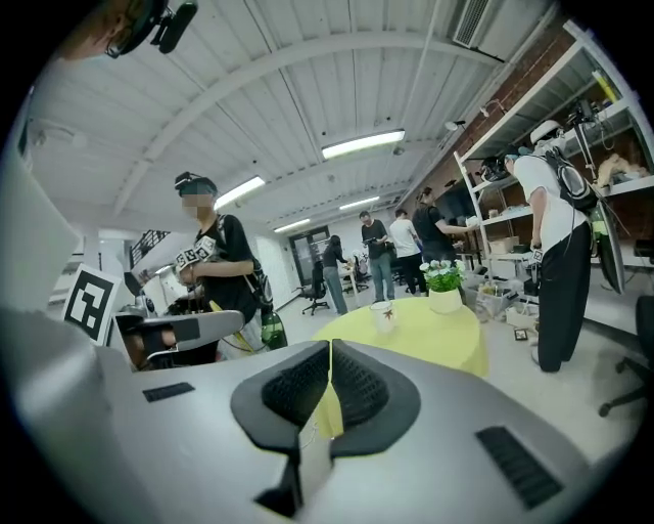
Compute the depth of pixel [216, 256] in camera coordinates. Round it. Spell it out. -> Two feet
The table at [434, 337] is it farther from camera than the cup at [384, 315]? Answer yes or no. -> No
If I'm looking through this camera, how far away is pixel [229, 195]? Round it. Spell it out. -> Seven feet
